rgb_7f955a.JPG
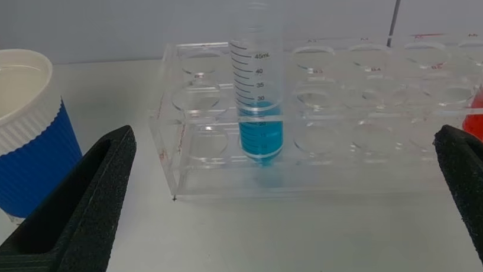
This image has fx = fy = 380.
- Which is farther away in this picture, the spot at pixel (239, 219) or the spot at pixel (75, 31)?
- The spot at pixel (75, 31)
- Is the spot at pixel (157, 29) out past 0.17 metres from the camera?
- Yes
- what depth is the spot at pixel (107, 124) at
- About 0.359 metres
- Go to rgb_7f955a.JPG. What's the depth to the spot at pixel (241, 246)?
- About 0.249 metres
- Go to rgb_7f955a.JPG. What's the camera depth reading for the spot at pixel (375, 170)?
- About 0.281 metres
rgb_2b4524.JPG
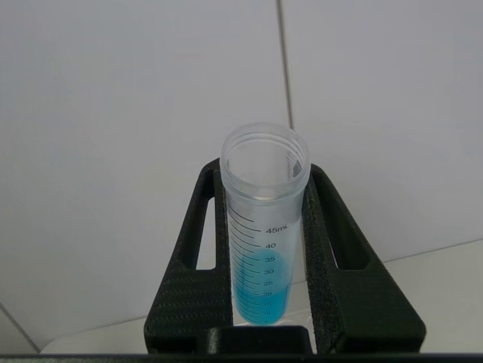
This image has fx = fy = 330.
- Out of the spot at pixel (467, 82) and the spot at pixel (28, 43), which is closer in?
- The spot at pixel (28, 43)
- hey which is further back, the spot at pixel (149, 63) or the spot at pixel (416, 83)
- The spot at pixel (416, 83)
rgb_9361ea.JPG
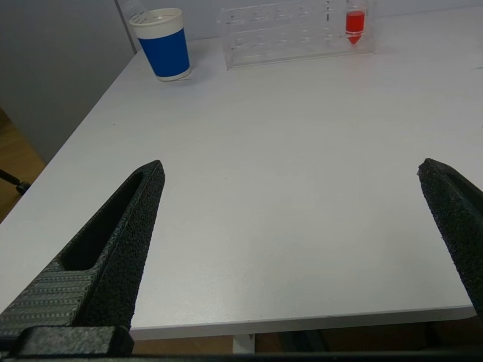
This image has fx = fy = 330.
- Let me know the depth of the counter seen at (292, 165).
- About 0.328 metres
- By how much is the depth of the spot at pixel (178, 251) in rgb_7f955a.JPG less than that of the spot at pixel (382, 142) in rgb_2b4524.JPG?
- 0.130 metres
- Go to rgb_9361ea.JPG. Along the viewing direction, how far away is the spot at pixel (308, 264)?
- About 0.240 metres
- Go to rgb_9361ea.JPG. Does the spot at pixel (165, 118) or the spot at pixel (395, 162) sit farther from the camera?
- The spot at pixel (165, 118)
